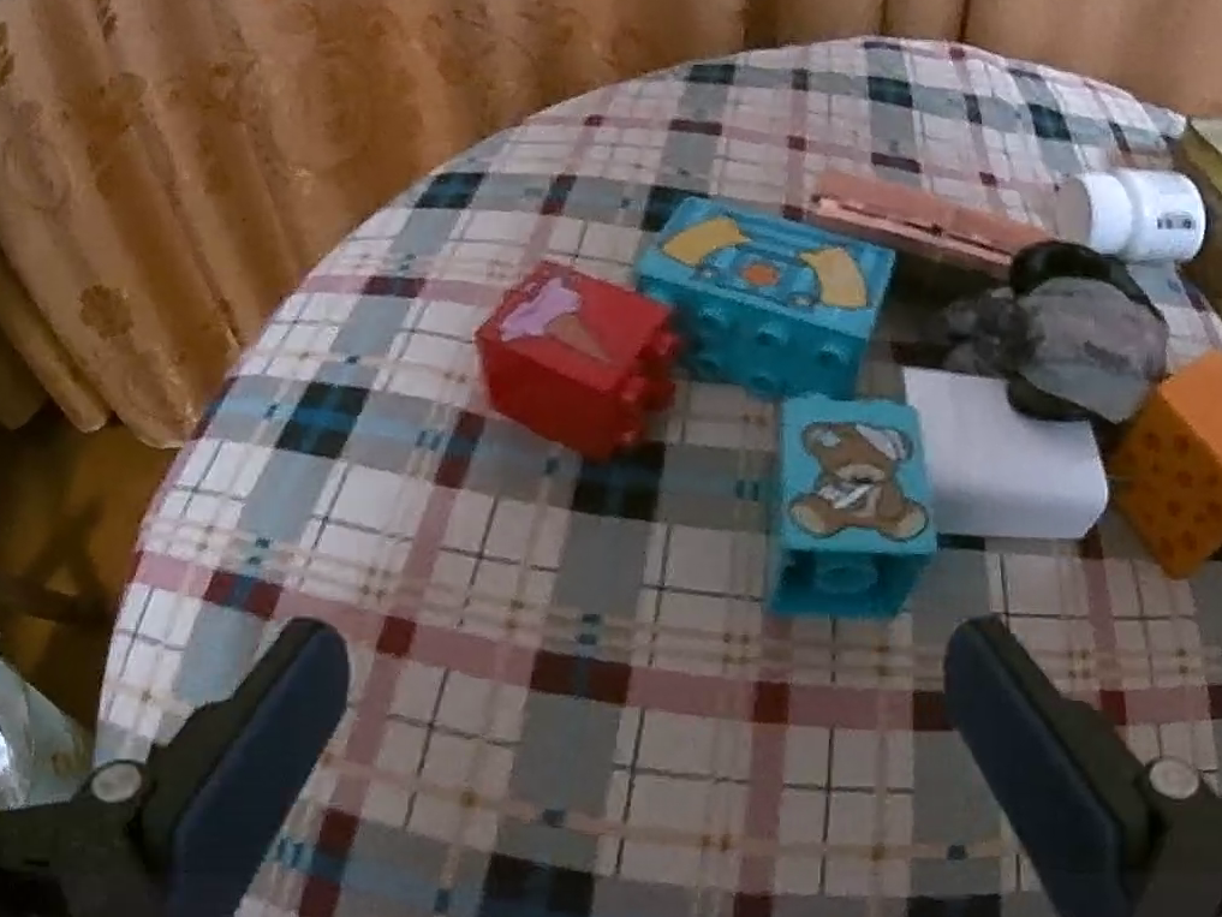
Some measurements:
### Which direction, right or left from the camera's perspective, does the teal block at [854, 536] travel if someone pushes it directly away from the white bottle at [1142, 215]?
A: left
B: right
A

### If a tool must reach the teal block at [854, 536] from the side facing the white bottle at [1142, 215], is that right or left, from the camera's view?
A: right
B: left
A

